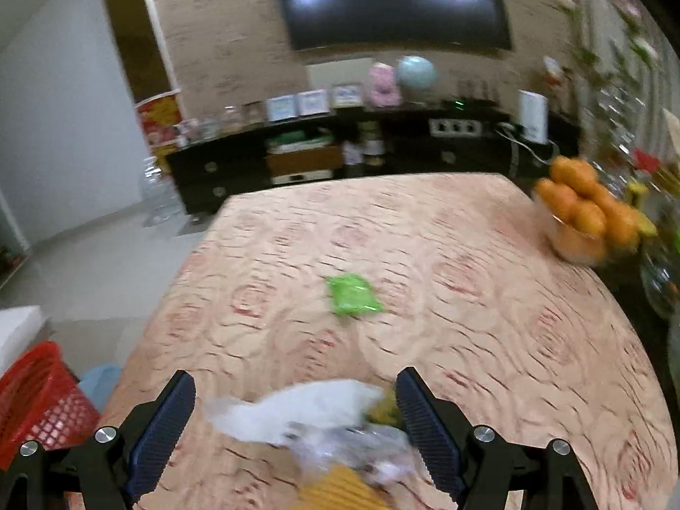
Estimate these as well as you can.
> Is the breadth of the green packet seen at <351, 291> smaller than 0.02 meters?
no
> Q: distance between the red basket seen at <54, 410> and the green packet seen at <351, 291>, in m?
roughly 0.358 meters
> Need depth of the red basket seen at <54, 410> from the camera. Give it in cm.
roughly 23.2 centimeters
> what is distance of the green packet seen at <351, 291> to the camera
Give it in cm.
roughly 32.4 centimeters
